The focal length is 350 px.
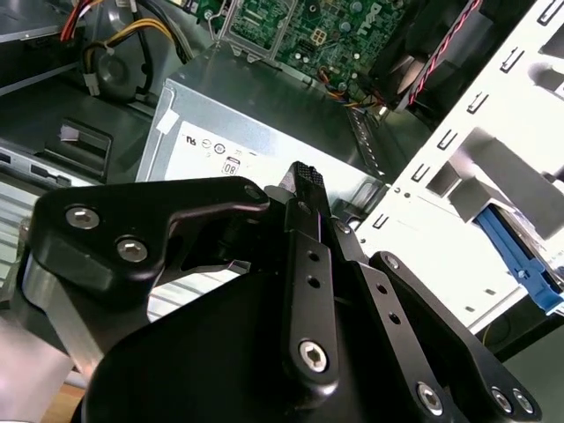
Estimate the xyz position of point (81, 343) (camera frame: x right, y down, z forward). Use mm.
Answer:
(-38, 25, 66)

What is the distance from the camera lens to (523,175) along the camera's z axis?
30.0 centimetres

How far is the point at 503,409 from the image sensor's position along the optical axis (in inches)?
2.94

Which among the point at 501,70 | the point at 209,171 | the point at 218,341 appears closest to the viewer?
the point at 218,341

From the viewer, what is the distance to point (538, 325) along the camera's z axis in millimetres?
1687

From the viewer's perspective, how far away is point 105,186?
86 millimetres

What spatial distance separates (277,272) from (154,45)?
0.984 feet

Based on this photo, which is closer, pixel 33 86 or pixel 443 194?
pixel 33 86

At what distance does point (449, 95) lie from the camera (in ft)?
0.59

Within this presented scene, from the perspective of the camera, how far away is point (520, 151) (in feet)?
1.18

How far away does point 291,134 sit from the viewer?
0.20m

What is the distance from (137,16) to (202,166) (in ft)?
0.59

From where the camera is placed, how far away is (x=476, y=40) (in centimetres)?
16.6

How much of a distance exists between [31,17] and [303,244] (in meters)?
0.29

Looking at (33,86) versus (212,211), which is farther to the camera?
(33,86)

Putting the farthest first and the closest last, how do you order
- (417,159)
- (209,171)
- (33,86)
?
(33,86), (209,171), (417,159)

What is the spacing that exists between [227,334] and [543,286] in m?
0.29

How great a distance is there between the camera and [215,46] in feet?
0.93

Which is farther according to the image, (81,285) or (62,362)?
(62,362)

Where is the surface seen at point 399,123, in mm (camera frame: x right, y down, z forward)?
(90, -65, 262)

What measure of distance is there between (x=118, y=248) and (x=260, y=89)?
199 mm

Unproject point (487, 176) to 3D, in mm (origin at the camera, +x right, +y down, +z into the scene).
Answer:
(202, -32, 338)
